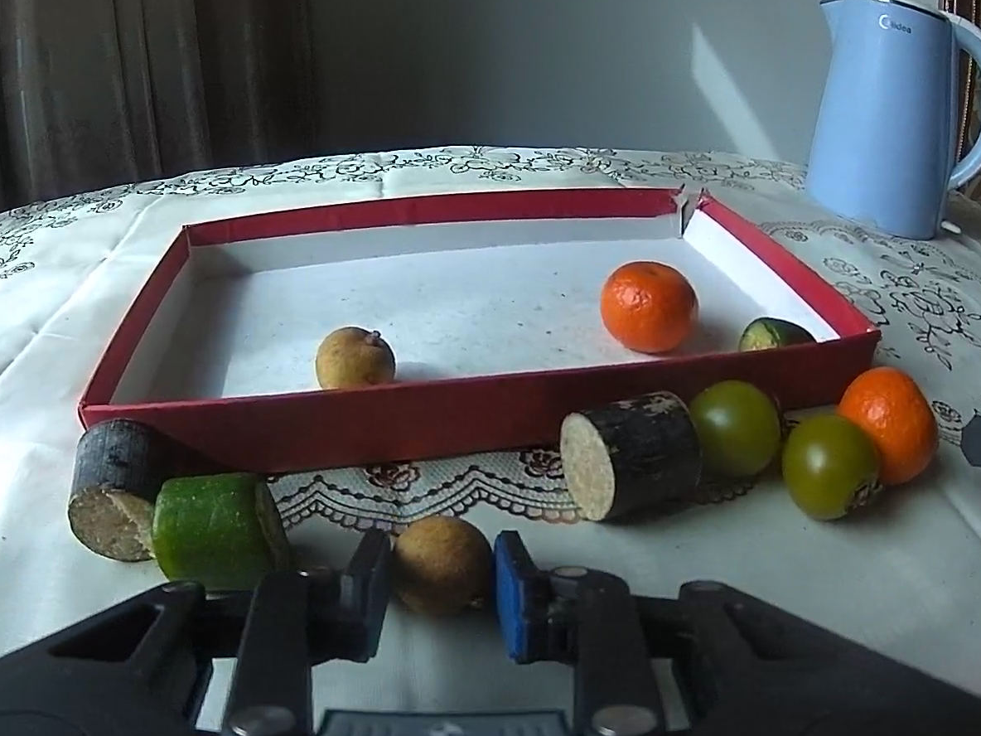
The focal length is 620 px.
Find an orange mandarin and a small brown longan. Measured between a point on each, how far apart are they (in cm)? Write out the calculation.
Orange mandarin: at (649, 307), depth ≈ 25.1 cm
Small brown longan: at (441, 565), depth ≈ 14.1 cm
Gap in the image plane ≈ 11.7 cm
Depth gap = 25.1 - 14.1 = 11.0 cm
Straight-line distance = √(gap in the image plane² + depth gap²) = √(11.7² + 11.0²) = 16.1 cm
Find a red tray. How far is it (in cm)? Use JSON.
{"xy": [463, 433], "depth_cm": 20.4}
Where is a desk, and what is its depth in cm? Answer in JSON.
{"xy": [7, 368], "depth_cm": 26.7}
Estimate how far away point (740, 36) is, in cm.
87.4
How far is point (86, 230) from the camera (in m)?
0.44
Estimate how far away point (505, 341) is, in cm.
27.6
